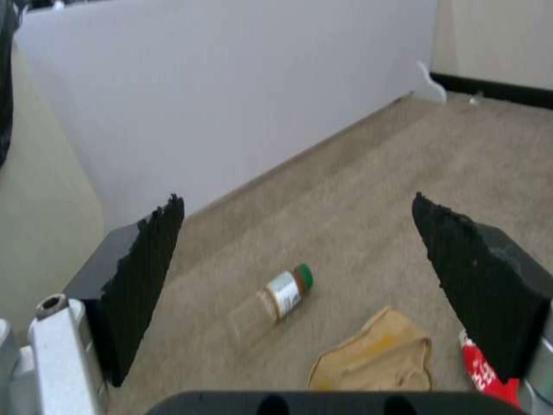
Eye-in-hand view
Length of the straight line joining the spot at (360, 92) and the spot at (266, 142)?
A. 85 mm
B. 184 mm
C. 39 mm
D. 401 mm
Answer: D. 401 mm
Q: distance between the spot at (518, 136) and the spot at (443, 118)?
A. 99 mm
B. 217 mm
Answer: B. 217 mm
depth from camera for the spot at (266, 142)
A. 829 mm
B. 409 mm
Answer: A. 829 mm
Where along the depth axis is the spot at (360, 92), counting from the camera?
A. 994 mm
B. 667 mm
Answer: A. 994 mm
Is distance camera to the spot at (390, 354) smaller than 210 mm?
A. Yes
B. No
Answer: B. No
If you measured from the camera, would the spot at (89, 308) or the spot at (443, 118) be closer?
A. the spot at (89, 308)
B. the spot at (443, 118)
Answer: A. the spot at (89, 308)
